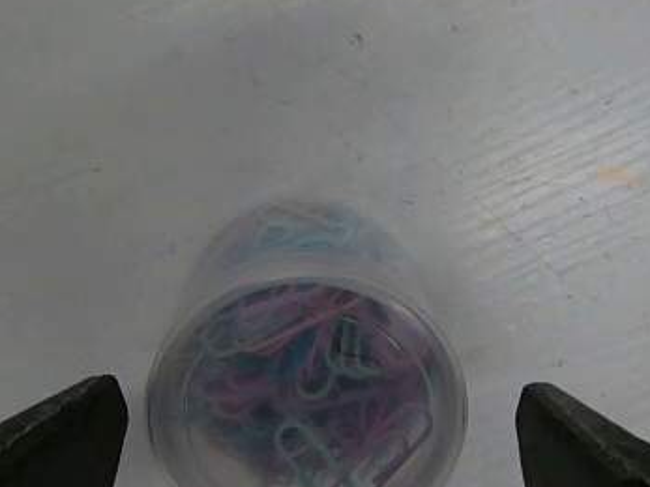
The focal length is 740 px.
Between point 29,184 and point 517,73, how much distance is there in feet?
0.377

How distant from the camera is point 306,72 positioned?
16.8 cm

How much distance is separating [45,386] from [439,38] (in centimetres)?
12.8

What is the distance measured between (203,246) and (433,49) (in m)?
0.070

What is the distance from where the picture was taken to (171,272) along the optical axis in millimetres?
180

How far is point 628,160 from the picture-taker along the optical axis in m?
0.175

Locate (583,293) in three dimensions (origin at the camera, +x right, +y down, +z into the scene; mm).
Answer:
(65, 13, 184)

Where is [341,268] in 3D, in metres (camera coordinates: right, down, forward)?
(0.004, 0.006, 0.167)

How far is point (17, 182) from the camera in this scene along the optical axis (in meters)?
0.173

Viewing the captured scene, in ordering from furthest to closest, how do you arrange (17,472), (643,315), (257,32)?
(643,315)
(257,32)
(17,472)

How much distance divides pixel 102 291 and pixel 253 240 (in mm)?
39

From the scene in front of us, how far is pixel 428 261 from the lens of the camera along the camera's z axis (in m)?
0.181

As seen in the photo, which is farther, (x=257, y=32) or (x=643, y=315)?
(x=643, y=315)

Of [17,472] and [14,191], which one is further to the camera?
[14,191]

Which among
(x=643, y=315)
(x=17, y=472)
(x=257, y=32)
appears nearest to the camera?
(x=17, y=472)

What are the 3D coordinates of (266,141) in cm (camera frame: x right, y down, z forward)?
(-1.3, -2.3, 17.2)

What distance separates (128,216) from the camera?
0.577ft

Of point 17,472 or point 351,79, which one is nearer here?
point 17,472

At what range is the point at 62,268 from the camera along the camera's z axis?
17.9 cm

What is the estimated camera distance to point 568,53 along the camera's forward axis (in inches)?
6.63

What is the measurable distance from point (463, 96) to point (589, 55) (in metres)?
0.030

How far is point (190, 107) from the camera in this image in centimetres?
17.0

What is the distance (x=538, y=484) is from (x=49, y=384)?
124mm
